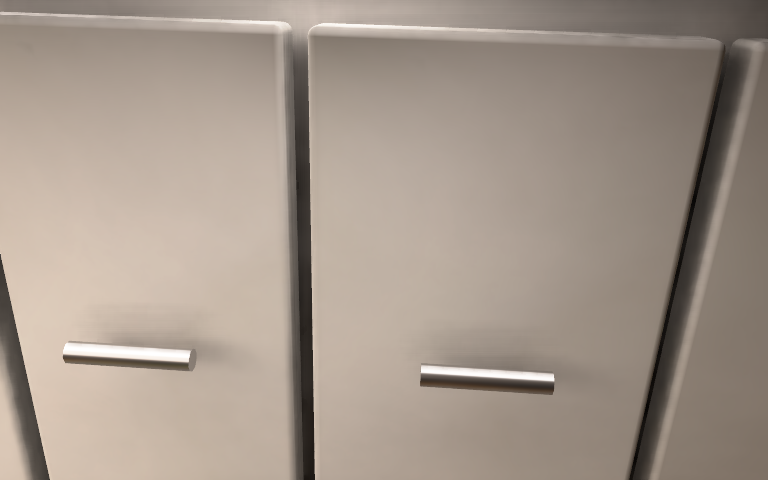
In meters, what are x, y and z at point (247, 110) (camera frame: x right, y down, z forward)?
(-0.118, -0.112, 0.550)

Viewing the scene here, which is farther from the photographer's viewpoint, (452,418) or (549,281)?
(452,418)

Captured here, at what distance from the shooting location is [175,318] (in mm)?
635

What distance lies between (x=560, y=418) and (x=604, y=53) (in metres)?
0.360

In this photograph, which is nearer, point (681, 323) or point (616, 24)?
point (616, 24)

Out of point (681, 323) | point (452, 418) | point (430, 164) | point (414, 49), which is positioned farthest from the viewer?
point (452, 418)

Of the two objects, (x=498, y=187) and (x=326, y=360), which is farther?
(x=326, y=360)

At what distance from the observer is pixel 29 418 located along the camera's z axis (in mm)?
723

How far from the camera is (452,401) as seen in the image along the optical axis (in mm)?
649

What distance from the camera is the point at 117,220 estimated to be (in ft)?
1.963

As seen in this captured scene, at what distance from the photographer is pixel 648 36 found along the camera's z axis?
521 mm

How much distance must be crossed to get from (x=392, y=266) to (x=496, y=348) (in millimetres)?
133

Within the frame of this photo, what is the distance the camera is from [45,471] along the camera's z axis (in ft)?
2.497

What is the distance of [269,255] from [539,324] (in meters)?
0.266

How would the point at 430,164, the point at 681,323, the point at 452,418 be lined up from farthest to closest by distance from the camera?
1. the point at 452,418
2. the point at 681,323
3. the point at 430,164

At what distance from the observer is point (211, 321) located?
2.077ft

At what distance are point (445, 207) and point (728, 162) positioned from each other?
24.3 centimetres

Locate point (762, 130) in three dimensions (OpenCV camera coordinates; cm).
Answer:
(31.4, -9.1, 52.6)

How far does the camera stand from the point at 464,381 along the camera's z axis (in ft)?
1.883

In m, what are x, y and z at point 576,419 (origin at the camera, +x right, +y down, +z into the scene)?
(0.196, 0.183, 0.647)

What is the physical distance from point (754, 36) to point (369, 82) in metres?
0.350

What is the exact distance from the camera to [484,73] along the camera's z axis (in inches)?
20.64

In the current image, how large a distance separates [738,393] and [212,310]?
524mm
